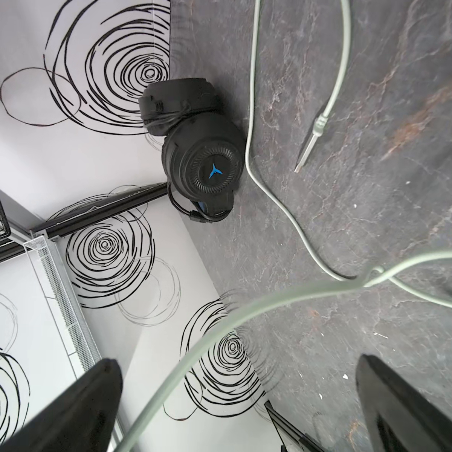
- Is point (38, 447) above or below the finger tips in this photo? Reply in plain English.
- Point (38, 447) appears below the finger tips in the photo.
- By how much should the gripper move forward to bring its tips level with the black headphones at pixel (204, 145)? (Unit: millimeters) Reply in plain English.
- Projected onto the approach axis, the distance from the fingertips to the black headphones at pixel (204, 145) comes to 216 millimeters.
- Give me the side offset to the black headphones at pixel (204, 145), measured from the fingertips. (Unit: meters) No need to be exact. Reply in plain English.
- The lateral shift required before the jaws line up with the black headphones at pixel (204, 145) is 0.03 meters to the left.
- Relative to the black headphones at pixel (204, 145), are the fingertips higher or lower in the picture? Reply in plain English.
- The fingertips are lower in the picture.
